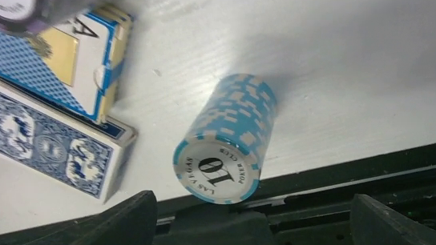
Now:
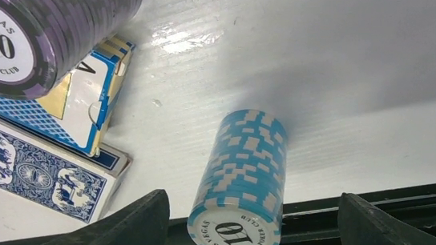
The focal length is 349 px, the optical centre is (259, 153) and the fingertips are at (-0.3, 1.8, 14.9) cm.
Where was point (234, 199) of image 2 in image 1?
[212, 131]
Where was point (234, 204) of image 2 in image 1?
[211, 135]
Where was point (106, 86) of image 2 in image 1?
[108, 50]
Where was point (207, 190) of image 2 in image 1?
[191, 130]
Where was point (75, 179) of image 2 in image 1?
[85, 150]
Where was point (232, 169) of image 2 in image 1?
[215, 112]
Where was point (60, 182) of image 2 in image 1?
[72, 154]
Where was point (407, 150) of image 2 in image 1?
[396, 109]
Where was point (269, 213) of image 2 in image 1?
[246, 146]
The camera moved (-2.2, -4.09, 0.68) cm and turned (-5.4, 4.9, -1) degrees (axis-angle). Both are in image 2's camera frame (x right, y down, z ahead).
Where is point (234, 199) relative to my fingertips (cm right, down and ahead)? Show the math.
In image 1: (212, 131)
Lens distortion: small
With the camera's turn undone = (212, 131) rotated by (5.4, -4.9, 1) degrees = (181, 96)
Parallax in y = 96 - 199 = -103 px
Pixels from centre = 96 - 153 = -57 px
Depth = (focal length × move down - pixels from centre × move ahead) / parallax = (349 × (-4.09) - (-57) × 0.68) / (-103) = (-1427.41 - (-38.76)) / (-103) = -1388.65 / (-103) = 13.5 cm
Right of the camera = (x - centre x) × depth / focal length = (234 - 259) × 13.5 / 349 = -1.0 cm
Down from the camera = (y - centre y) × depth / focal length = (199 - 153) × 13.5 / 349 = 1.8 cm
From the fingertips = (right, down, depth) - fingertips = (-1.0, 1.8, 13.5) - (-0.3, 1.8, 14.9) = (-0.7, 0.0, -1.4) cm
Is that point where the fingertips would close? maybe
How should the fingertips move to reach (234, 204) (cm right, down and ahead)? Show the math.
In image 1: (211, 135)
Lens distortion: small
With the camera's turn undone = (211, 135) rotated by (5.4, -4.9, 1) degrees = (180, 100)
Parallax in y = 100 - 204 = -104 px
Pixels from centre = 100 - 153 = -53 px
Depth = (focal length × move down - pixels from centre × move ahead) / parallax = (349 × (-4.09) - (-53) × 0.68) / (-104) = (-1427.41 - (-36.04)) / (-104) = -1391.37 / (-104) = 13.4 cm
Right of the camera = (x - centre x) × depth / focal length = (234 - 259) × 13.4 / 349 = -1.0 cm
Down from the camera = (y - centre y) × depth / focal length = (204 - 153) × 13.4 / 349 = 2.0 cm
From the fingertips = (right, down, depth) - fingertips = (-1.0, 2.0, 13.4) - (-0.3, 1.8, 14.9) = (-0.7, 0.2, -1.5) cm
Is that point where the fingertips would close? maybe
